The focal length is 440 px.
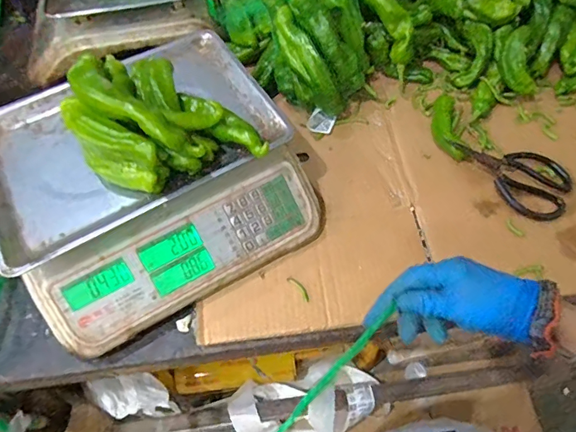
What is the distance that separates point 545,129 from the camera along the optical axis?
0.647m

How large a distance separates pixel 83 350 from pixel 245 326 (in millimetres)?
174

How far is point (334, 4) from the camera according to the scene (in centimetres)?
60.4

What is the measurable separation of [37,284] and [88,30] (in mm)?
422

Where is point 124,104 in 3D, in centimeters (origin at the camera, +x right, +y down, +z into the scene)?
(-16.2, -11.2, 44.3)

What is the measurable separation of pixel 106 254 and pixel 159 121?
16.0cm

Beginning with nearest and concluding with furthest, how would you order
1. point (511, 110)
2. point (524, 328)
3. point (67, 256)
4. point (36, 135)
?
point (524, 328)
point (67, 256)
point (36, 135)
point (511, 110)

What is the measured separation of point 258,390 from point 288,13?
94.8cm

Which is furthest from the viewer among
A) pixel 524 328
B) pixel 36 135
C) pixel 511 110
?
pixel 511 110

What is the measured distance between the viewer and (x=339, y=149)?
65.4cm

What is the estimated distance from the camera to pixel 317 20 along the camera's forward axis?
0.594 meters

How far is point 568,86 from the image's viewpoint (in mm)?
668

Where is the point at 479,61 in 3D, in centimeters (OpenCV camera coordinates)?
(30.3, -24.5, 67.7)

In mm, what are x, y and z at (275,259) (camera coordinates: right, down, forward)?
(-14, 53, 551)

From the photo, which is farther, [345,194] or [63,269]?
[345,194]

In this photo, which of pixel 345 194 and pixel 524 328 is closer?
pixel 524 328

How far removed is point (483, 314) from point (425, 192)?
251 millimetres

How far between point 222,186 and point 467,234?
1.031 ft

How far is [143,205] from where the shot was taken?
0.482 meters

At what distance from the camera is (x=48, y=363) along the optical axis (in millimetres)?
522

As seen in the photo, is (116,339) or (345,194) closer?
(116,339)

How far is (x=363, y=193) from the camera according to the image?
0.619 metres

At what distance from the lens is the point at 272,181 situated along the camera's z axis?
541 mm
